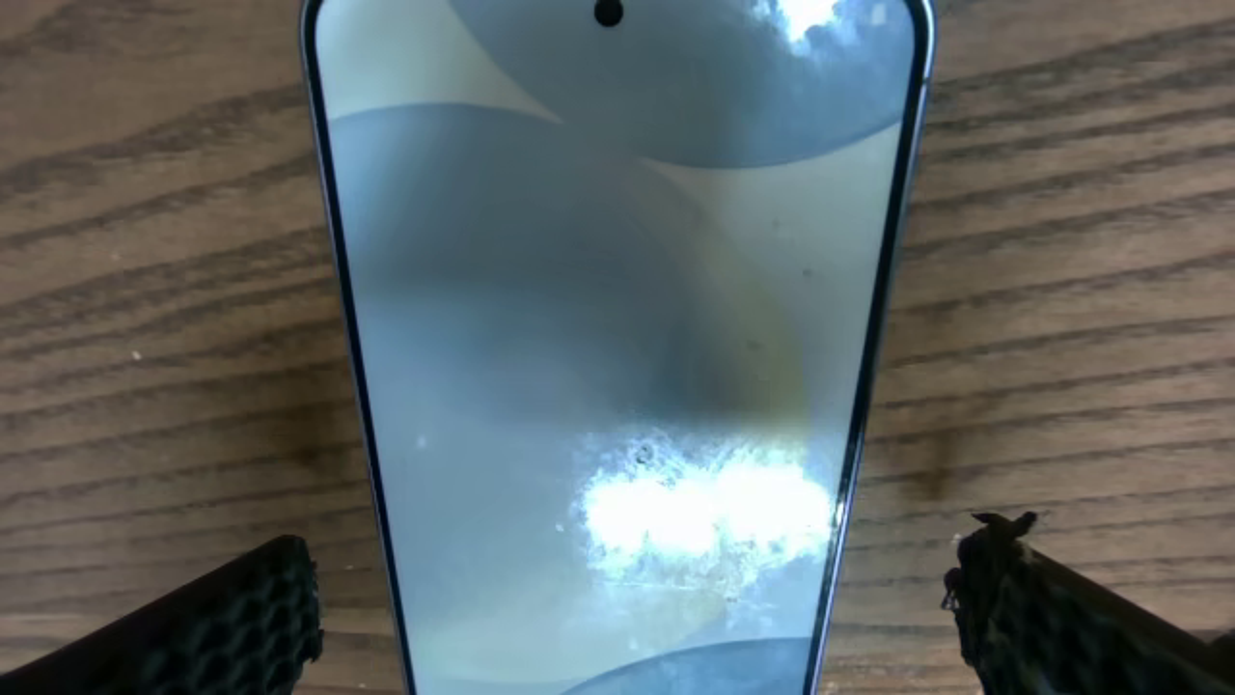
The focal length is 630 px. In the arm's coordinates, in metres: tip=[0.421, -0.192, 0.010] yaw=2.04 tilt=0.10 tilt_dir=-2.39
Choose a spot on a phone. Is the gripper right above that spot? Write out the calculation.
Phone: pixel (620, 165)
Going straight down, the gripper lands at: (614, 543)
Error right in the image ≈ -0.001 m
Error up in the image ≈ 0.059 m
Image right, in the arm's axes = (cos(yaw), sin(yaw)) = (cos(2.04), sin(2.04)) = (-0.452, 0.892)
Image up, in the arm's axes = (-sin(yaw), cos(yaw)) = (-0.892, -0.452)
Move = error right × image right + error up × image up = -0.001 × (-0.452, 0.892) + 0.059 × (-0.892, -0.452) = (-0.052, -0.028) m
Target = tip + move = (0.421, -0.192) + (-0.052, -0.028) = (0.369, -0.220) m
Length of the move = √((-0.052)² + (-0.028)²) = 0.059 m
Lined up (within 0.02 m)? 0.059 ≥ 0.02, so no
